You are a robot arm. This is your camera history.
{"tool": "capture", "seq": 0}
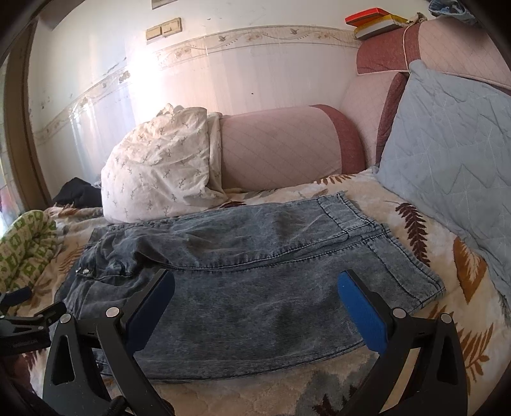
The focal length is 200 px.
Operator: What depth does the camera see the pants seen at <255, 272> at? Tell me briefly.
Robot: 261 millimeters.
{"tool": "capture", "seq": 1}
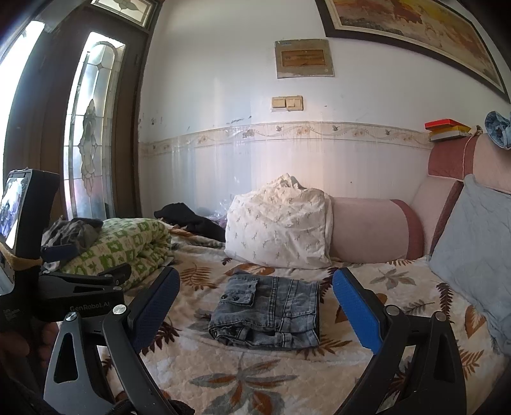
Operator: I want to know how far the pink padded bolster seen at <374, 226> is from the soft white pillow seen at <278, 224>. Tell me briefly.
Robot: Close to 384 millimeters.
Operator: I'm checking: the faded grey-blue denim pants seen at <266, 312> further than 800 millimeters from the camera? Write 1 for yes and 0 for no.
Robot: 0
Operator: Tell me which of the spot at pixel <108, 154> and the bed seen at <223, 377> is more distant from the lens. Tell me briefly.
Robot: I think the spot at pixel <108, 154>.
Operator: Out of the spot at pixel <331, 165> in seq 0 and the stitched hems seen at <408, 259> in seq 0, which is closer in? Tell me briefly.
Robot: Should be the stitched hems seen at <408, 259> in seq 0.
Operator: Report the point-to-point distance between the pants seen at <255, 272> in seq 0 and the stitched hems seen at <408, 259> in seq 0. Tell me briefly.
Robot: I get 234 millimeters.
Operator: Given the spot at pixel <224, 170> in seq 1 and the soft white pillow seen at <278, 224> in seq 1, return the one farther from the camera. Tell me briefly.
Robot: The more distant is the spot at pixel <224, 170> in seq 1.
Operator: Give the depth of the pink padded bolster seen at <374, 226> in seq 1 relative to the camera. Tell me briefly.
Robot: Approximately 661 millimeters.
